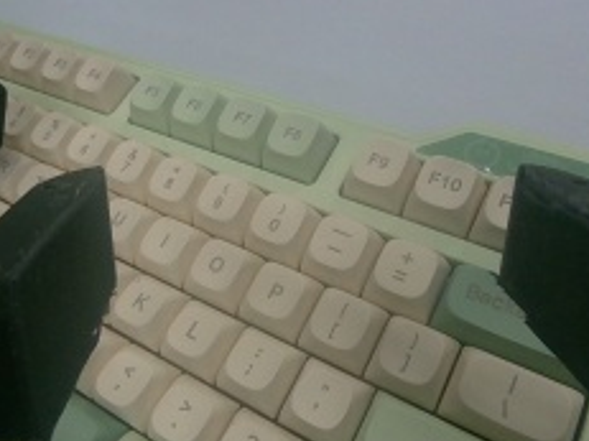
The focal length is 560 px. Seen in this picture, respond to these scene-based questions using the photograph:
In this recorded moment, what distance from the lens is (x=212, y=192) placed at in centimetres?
15.9

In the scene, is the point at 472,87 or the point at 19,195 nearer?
the point at 19,195

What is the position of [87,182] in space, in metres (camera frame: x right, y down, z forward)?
(-0.034, -0.006, 0.090)

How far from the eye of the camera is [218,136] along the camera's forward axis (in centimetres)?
17.1

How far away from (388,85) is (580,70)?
0.228ft

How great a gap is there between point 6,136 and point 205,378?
0.393 ft

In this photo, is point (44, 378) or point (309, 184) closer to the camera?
point (44, 378)

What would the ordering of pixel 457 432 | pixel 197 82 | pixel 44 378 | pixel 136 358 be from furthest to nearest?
pixel 197 82 → pixel 136 358 → pixel 457 432 → pixel 44 378

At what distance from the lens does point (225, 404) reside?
131 mm

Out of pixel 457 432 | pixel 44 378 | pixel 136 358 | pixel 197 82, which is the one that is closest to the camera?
pixel 44 378

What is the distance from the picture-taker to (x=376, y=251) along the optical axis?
14.2cm

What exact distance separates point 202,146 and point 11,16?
196mm

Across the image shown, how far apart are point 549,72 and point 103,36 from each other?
0.670ft

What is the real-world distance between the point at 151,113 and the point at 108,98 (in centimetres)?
2.3

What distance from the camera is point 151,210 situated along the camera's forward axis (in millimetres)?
164

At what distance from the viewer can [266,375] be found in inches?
5.13

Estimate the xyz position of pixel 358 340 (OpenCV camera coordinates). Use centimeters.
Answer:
(1.5, 2.8, 13.1)

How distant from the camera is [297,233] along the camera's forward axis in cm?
14.6

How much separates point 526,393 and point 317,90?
0.144 m

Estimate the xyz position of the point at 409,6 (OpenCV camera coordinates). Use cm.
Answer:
(5.0, -9.5, 24.5)

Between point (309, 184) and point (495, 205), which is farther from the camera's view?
point (309, 184)

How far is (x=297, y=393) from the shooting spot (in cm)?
12.7

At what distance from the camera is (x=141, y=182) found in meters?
0.169
